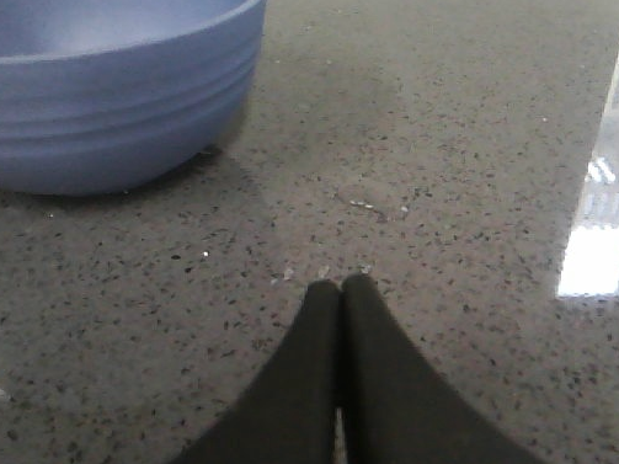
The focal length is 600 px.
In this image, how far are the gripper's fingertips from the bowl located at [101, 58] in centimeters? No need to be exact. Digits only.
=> 11
